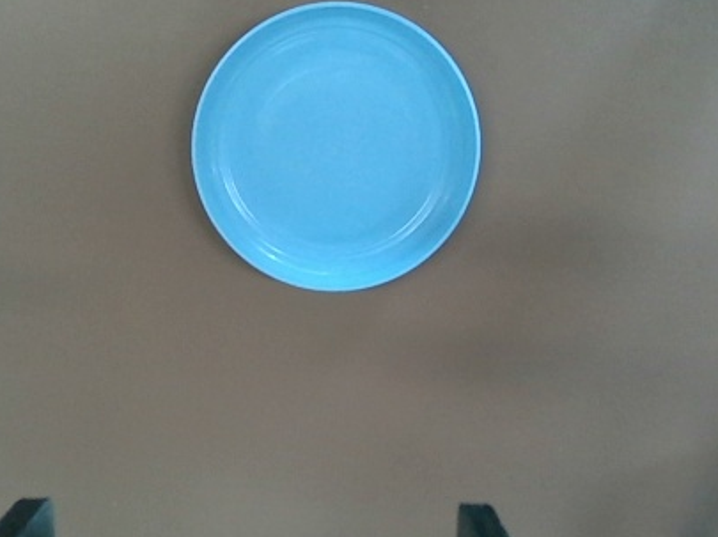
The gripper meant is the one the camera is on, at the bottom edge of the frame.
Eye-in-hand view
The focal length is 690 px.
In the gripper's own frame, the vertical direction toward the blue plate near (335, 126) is up.
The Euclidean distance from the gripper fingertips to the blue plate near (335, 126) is 36 centimeters.
